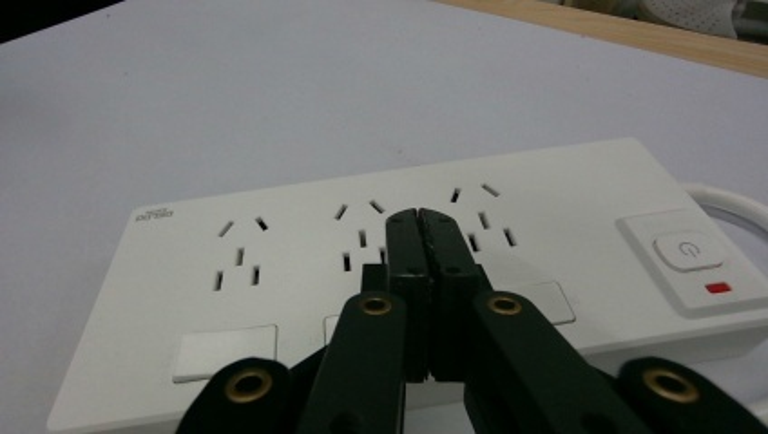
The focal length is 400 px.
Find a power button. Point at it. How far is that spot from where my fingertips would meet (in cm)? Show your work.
Where the fingertips would meet: at (414, 239), depth ≈ 11.2 cm
Power button: at (689, 250), depth ≈ 12.3 cm
Ahead = object depth − fingertip depth = 12.3 − 11.2 = 1.1 cm
Right of the fingertips ≈ 8.8 cm
Down from the fingertips ≈ 0.4 cm
Distance = √(ahead² + right² + down²) = √(1.1² + 8.8² + 0.4²) = 8.9 cm
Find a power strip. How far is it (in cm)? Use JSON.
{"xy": [232, 277], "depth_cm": 13.2}
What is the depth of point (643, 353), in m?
0.114
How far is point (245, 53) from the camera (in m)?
0.296
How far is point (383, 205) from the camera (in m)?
0.149
